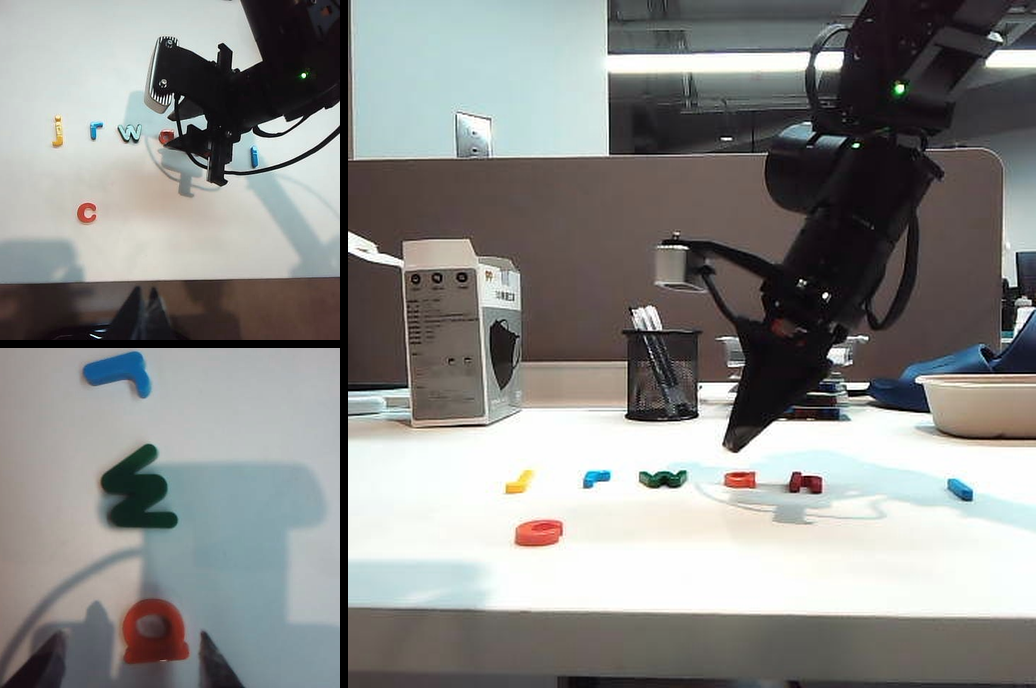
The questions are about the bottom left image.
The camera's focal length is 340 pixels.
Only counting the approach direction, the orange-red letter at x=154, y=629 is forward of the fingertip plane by 23 mm.
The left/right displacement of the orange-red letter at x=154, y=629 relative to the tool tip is 5 mm right.
